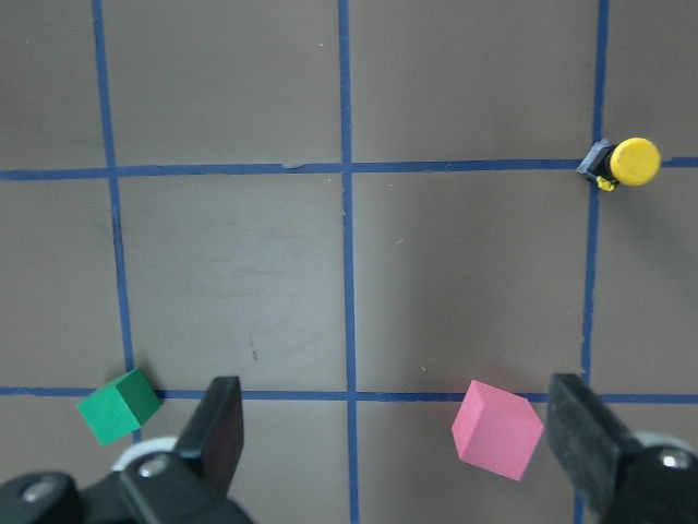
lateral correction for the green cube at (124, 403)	left
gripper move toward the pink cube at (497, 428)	right: 11.1 cm, down: 17.8 cm and forward: 28.4 cm
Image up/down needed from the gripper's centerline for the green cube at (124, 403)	down
